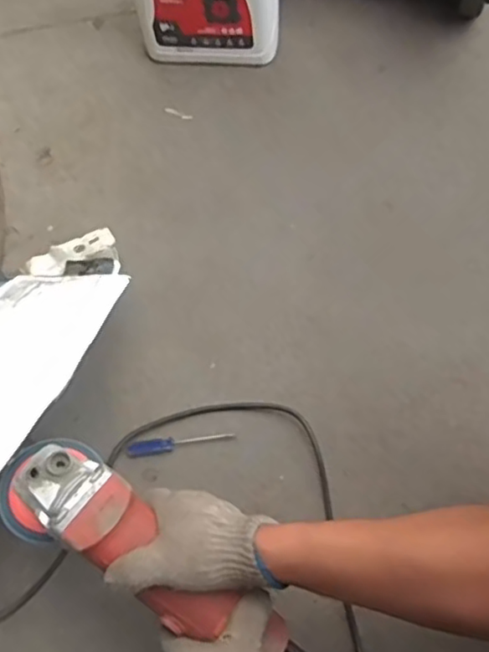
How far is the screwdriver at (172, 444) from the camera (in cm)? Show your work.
Opposite edges: (125, 450), (235, 437)
Actual size across the view ≈ 12.7 cm
Apparent size = sqrt((235 - 125)^2 + (450 - 437)^2) = 111 px
Focal length ≈ 590 px
Distance = focal length * actual size / apparent size = 590 * 12.7 / 111 = 67.5 cm
